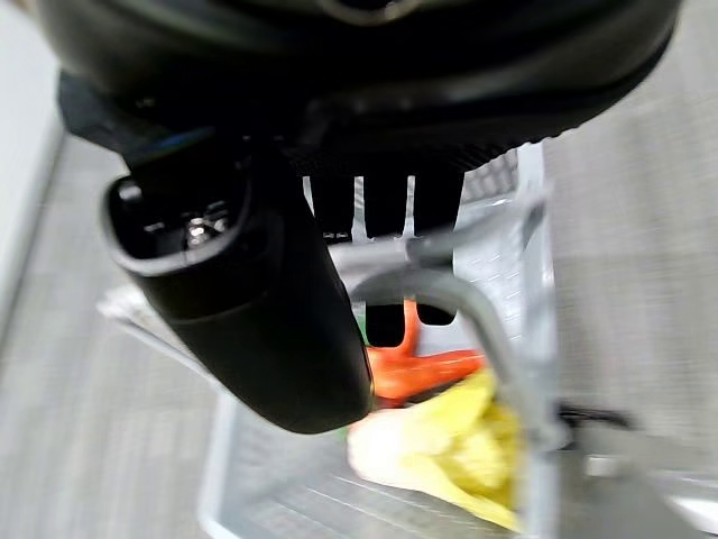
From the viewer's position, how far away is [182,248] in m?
0.054

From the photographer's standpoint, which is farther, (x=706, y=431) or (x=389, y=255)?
(x=706, y=431)

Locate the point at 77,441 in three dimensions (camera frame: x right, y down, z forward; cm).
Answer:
(-80.1, 46.2, 96.5)

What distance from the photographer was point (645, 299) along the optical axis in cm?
50.5

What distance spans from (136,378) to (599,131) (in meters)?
1.220

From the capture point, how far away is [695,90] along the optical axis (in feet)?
1.792

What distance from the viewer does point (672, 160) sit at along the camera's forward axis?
537mm

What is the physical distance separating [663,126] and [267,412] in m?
0.764

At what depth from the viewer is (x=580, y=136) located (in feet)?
1.982

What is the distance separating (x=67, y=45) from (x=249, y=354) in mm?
53

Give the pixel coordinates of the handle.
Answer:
(450, 282)

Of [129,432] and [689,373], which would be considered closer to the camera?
[689,373]

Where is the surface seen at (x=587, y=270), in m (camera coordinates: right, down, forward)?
(0.371, -0.017, 0.547)

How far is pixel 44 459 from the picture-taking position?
3.283 feet

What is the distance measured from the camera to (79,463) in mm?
938

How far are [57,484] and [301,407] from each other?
1328 millimetres

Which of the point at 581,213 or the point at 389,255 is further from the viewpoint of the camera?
the point at 581,213

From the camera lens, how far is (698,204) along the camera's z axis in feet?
1.664
